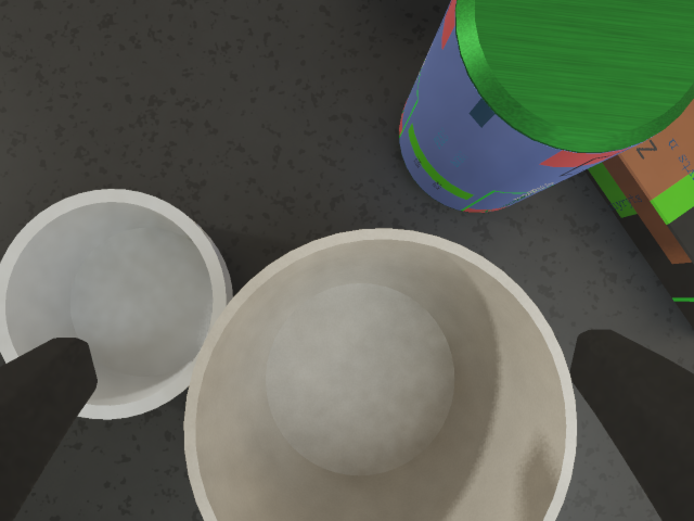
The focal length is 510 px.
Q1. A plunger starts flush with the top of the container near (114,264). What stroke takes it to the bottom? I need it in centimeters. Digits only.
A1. 4.0

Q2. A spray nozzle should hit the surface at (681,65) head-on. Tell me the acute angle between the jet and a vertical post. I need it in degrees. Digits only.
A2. 0

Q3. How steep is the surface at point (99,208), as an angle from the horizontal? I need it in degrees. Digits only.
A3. 87

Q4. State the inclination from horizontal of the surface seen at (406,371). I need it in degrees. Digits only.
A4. 0

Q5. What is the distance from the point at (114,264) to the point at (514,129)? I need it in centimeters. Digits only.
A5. 18.2

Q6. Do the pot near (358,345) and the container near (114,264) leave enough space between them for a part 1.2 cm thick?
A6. no

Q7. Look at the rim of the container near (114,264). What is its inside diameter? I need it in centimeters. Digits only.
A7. 7.7

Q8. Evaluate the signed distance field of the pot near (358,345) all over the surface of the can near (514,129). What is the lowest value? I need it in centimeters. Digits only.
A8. 3.2

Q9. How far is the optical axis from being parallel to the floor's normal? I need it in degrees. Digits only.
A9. 5

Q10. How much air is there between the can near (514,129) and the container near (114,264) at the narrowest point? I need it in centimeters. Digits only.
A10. 9.2

